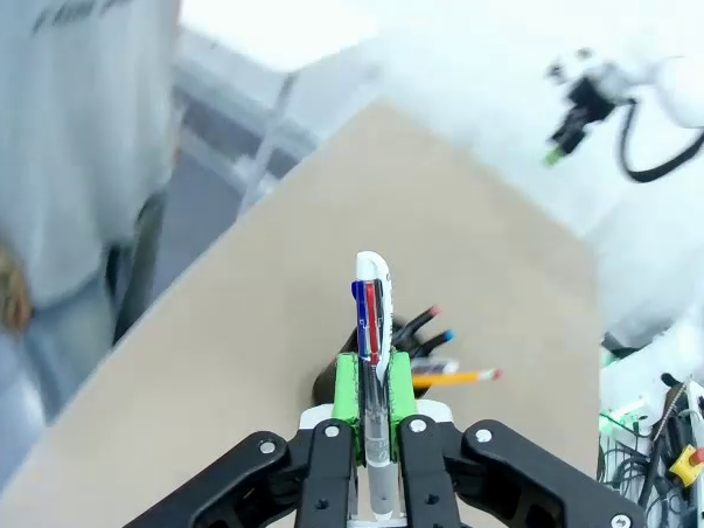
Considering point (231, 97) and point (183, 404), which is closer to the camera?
point (183, 404)

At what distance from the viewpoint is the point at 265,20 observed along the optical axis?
87.8 centimetres

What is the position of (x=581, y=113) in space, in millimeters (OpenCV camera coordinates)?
(374, -245, 589)

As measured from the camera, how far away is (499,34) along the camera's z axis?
142.3 centimetres

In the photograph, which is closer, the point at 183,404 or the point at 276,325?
the point at 183,404

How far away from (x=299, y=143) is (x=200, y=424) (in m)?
1.94

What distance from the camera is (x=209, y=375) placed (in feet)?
1.24

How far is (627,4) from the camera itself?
1111 mm

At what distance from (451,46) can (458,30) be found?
74 mm

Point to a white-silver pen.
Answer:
[373,300]

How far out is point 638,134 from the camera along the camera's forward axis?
1359 millimetres

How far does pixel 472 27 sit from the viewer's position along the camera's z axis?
145.3 centimetres

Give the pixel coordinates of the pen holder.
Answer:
[397,340]

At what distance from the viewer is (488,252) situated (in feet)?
2.18

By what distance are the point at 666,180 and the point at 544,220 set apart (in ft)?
3.60

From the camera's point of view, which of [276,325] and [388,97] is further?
[388,97]

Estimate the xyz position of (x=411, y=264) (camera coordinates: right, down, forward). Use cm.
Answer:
(8.1, 0.1, 57.6)

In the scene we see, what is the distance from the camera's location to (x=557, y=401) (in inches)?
20.74

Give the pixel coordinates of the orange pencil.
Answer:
[457, 377]

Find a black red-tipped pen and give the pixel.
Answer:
(419, 320)

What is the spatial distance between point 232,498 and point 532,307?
0.63 metres
